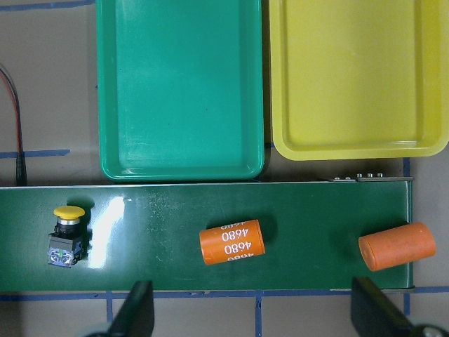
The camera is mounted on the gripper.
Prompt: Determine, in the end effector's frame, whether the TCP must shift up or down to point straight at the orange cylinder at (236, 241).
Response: Down

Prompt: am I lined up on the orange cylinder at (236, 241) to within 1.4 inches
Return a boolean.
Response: False

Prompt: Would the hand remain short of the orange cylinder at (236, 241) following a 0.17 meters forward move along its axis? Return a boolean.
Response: True

